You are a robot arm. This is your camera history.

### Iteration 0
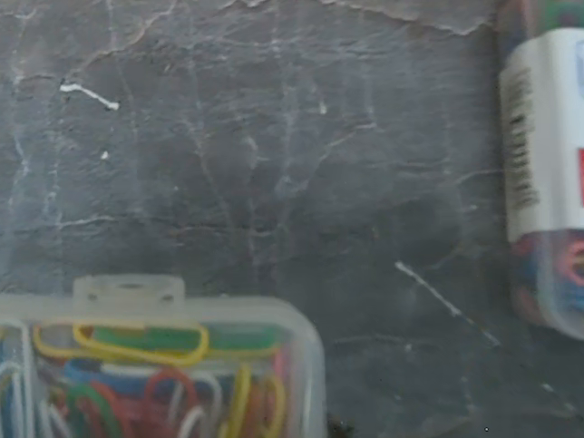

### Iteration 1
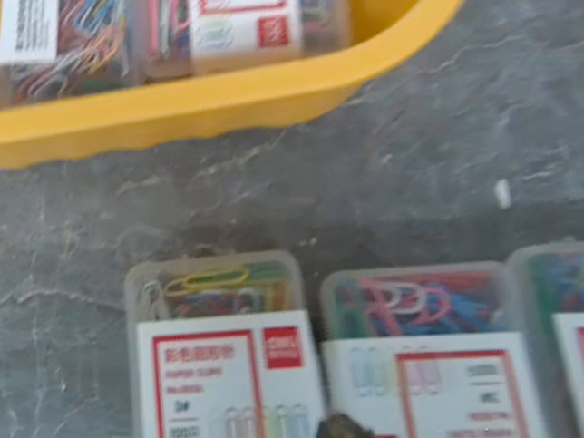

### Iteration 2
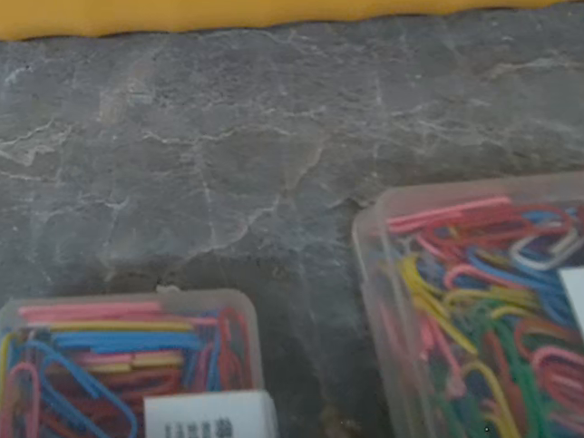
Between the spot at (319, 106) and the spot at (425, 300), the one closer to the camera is the spot at (425, 300).
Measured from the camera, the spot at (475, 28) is 6.8 inches away.
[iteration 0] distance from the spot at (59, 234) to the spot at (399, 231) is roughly 3.0 inches
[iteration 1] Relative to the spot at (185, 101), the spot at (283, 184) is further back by 2.9 inches.
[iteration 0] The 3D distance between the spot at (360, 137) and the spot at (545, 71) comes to 1.5 inches.
